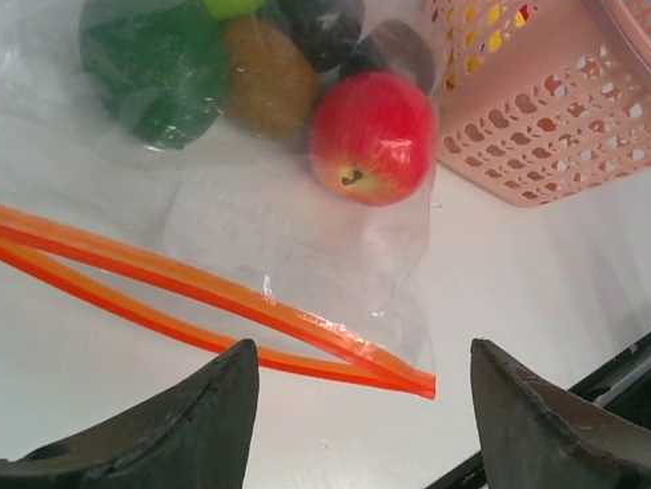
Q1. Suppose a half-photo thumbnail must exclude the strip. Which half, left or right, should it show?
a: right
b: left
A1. a: right

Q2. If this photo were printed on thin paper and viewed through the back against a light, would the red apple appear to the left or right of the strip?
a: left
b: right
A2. a: left

